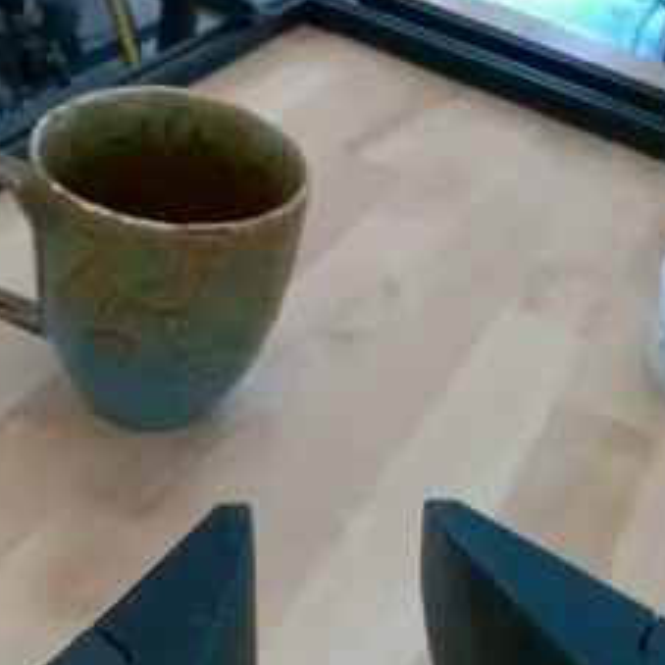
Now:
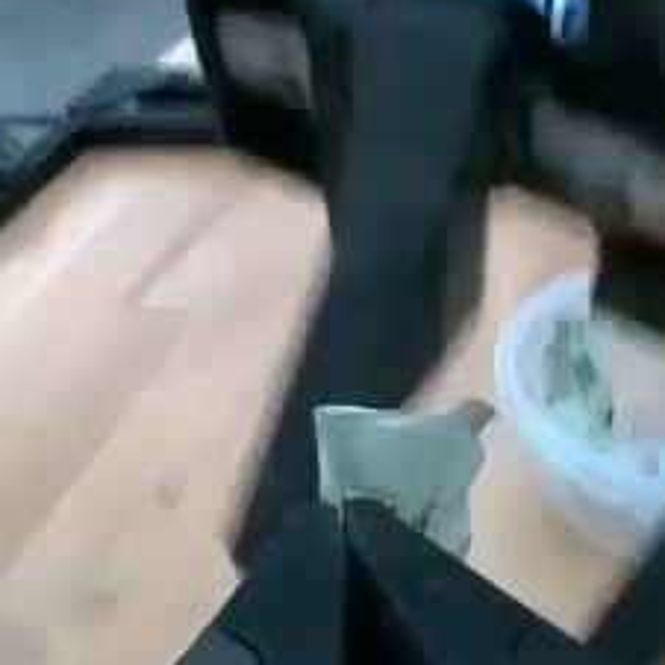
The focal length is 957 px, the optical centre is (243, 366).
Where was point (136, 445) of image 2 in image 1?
[364, 249]
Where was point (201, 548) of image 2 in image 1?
[415, 326]
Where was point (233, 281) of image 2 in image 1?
[431, 164]
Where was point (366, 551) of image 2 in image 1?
on the gripper
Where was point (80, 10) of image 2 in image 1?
out of view
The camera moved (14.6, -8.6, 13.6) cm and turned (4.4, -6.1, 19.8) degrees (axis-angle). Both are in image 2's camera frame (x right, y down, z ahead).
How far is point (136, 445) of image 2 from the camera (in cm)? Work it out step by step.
Same point in image 1: (364, 249)
Lens distortion: small
With the camera's turn undone = (364, 249) rotated by (-4.4, 6.1, -19.8) degrees = (431, 268)
Shift in x = 431 - 136 = 295 px
Pixels from centre = 431 - 243 = 188 px
Depth = (focal length × move right - pixels from centre × move ahead) / shift = (957 × 14.6 - 188 × 13.6) / 295 = (13972.2 - 2556.8) / 295 = 11415.4 / 295 = 38.7 cm
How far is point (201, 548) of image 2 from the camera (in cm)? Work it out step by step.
Same point in image 1: (415, 326)
Lens distortion: small
With the camera's turn undone = (415, 326) rotated by (-4.4, 6.1, -19.8) degrees = (508, 323)
Shift in x = 508 - 201 = 307 px
Pixels from centre = 508 - 243 = 265 px
Depth = (focal length × move right - pixels from centre × move ahead) / shift = (957 × 14.6 - 265 × 13.6) / 307 = (13972.2 - 3604) / 307 = 10368.2 / 307 = 33.8 cm
